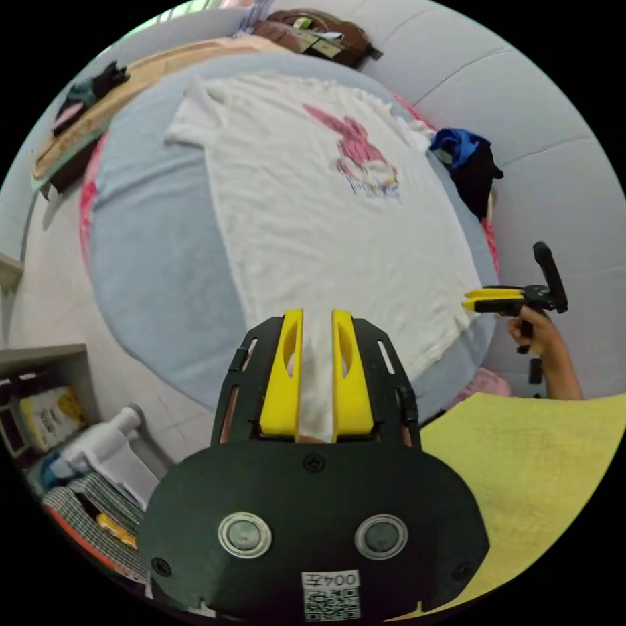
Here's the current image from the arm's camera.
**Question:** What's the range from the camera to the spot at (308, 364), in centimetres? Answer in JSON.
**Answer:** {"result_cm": 27}

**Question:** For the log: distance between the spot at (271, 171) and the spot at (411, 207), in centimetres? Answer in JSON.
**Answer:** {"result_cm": 35}

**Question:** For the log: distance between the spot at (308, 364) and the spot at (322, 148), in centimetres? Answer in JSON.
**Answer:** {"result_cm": 43}

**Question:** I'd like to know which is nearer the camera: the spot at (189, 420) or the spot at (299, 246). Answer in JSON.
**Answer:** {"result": "spot at (299, 246)"}

